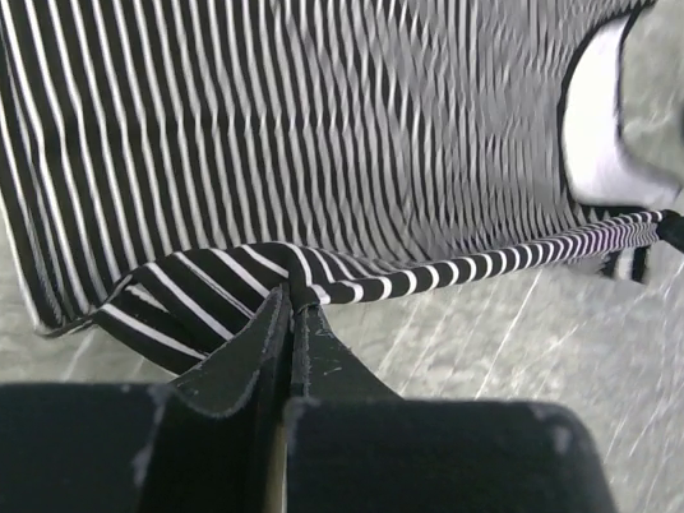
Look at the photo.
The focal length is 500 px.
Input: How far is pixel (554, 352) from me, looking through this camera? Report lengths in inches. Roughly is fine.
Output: 19
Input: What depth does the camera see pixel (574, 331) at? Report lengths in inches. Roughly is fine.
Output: 19
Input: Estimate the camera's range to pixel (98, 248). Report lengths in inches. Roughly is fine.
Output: 9
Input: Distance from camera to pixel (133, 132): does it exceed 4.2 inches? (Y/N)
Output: Y.
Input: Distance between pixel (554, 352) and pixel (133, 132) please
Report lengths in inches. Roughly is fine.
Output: 16
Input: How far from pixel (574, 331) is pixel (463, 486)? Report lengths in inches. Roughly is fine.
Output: 20
